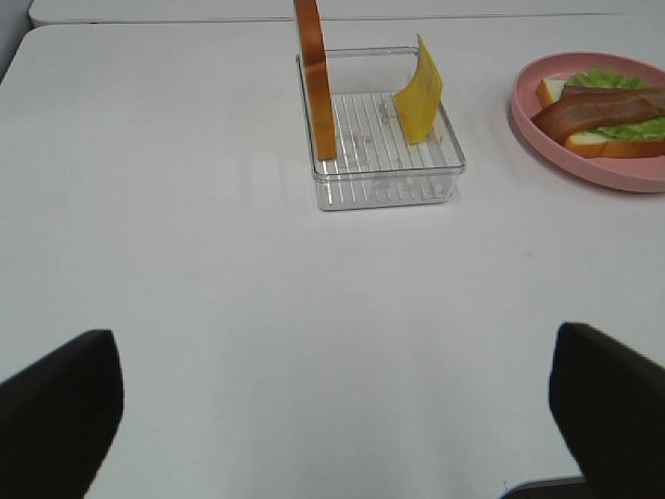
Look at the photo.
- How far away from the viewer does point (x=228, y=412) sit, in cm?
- ~36.1 centimeters
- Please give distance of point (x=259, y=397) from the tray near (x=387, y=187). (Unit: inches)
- ~8.1 inches
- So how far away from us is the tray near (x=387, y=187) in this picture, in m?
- ~0.464 meters
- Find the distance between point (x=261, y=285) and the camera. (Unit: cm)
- ~42.5 centimeters
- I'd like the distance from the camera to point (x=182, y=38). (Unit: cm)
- ~64.6 centimeters
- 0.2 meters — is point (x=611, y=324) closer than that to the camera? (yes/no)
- no
